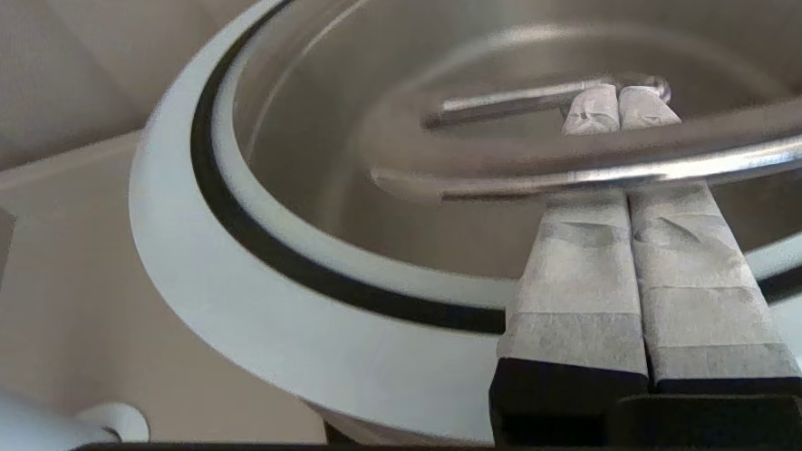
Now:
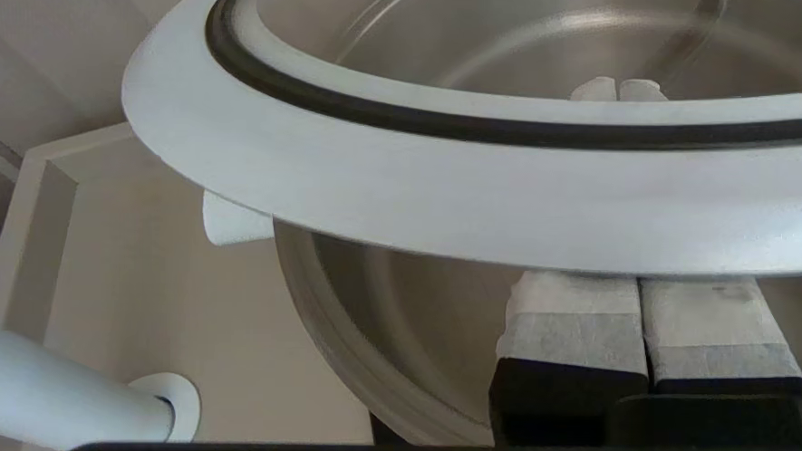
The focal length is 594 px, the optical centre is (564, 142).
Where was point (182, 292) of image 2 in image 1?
[130, 320]
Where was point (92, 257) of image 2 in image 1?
[34, 291]
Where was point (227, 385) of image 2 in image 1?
[178, 410]
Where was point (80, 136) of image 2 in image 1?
[19, 168]
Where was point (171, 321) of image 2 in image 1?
[119, 350]
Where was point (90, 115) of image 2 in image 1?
[30, 147]
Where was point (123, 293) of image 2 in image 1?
[68, 325]
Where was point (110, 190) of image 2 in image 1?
[53, 222]
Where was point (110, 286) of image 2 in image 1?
[53, 319]
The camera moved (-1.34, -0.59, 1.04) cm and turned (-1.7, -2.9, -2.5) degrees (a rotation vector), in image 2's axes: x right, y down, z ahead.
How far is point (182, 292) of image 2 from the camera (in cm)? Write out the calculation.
Match in image 1: (130, 320)
Lens distortion: small
Corrected for the turn = (130, 320) rotated by (1.7, 2.9, 2.5) degrees = (171, 278)
Disparity in y = 278 - 292 = -14 px
Pixels from centre = 278 - 142 = 136 px
Depth = (focal length * move down - pixels from centre * move ahead) / disparity = (594 * (-0.59) - 136 * 1.04) / (-14) = (-350.46 - 141.44) / (-14) = -491.9 / (-14) = 35.1 cm
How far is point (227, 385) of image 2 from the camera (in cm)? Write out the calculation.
Match in image 1: (178, 410)
Lens distortion: small
Corrected for the turn = (178, 410) rotated by (1.7, 2.9, 2.5) degrees = (213, 366)
Disparity in y = 366 - 385 = -19 px
Pixels from centre = 366 - 142 = 224 px
Depth = (focal length * move down - pixels from centre * move ahead) / disparity = (594 * (-0.59) - 224 * 1.04) / (-19) = (-350.46 - 232.96) / (-19) = -583.42 / (-19) = 30.7 cm
